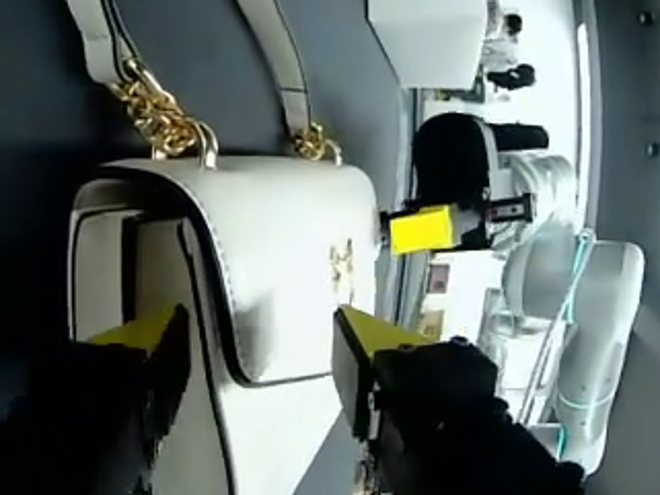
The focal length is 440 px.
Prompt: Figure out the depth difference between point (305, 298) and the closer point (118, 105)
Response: Approx. 3.2 centimetres

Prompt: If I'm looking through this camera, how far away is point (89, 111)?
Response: Approx. 11.1 centimetres

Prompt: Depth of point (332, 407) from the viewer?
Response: Approx. 19.7 centimetres

